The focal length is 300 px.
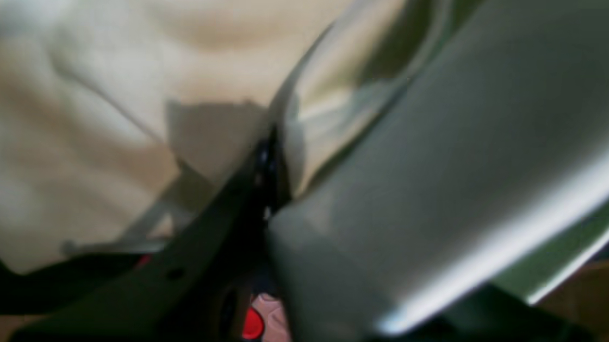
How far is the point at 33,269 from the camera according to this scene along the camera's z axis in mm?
154

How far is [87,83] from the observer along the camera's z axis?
0.124 metres

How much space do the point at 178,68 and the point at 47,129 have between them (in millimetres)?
66

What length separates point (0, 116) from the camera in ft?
0.413

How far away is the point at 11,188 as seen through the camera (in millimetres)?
137

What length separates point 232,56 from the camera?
124mm

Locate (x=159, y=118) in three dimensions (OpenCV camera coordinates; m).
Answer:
(-0.063, -0.023, 0.130)

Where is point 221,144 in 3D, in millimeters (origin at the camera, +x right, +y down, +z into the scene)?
(-38, -12, 137)

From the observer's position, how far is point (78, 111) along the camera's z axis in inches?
5.07

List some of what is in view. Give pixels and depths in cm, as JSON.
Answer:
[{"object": "pale cloth", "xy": [91, 110], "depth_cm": 12.9}]

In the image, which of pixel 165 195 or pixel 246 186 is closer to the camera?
pixel 246 186

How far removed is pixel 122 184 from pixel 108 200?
0.011 metres

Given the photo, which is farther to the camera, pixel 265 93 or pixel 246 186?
pixel 265 93

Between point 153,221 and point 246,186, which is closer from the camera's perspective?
point 246,186

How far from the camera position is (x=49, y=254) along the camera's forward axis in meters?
0.151

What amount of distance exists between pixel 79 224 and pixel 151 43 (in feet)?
0.317

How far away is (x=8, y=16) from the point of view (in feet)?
0.362

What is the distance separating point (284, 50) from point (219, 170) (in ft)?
0.202
